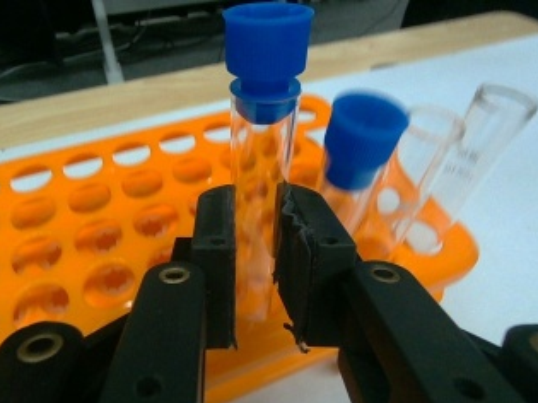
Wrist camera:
Q1. how far away is the blue cap near <369, 120> from the camera in this shot
In m, please. Leave out the unit.
A1. 0.078

Q2. Let me know the depth of the blue-capped tube near <265, 26>. In m, please. Leave out the unit.
A2. 0.057

Q3. Could you tell me how long the blue cap near <369, 120> is in the real world in m? Leave out the unit.
A3. 0.021

Q4. Tell me how wide the blue cap near <369, 120> is. In m, please. Leave out the unit.
A4. 0.014

